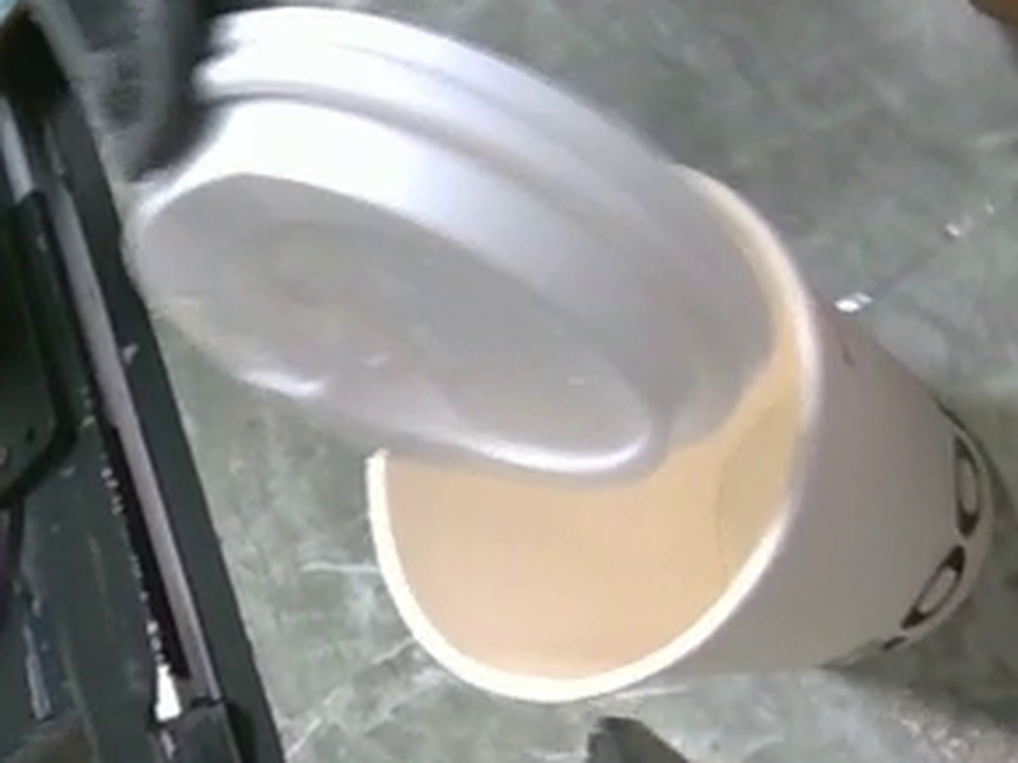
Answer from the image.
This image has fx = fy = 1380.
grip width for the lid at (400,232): 75 mm.
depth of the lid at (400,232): 156 mm.
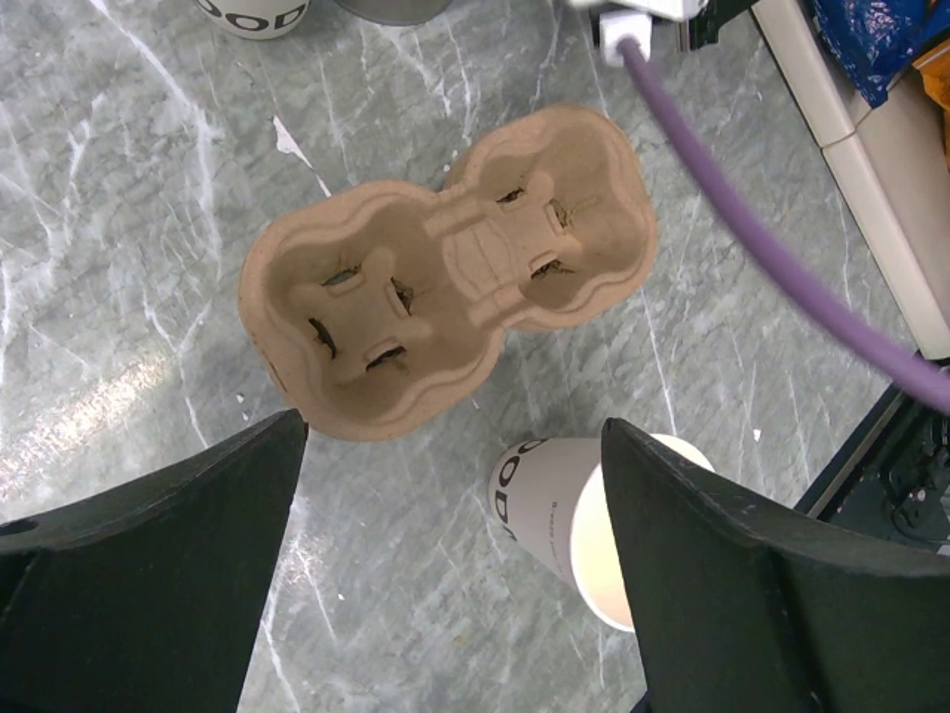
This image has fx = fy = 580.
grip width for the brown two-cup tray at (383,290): 90 mm.
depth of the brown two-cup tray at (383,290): 296 mm.
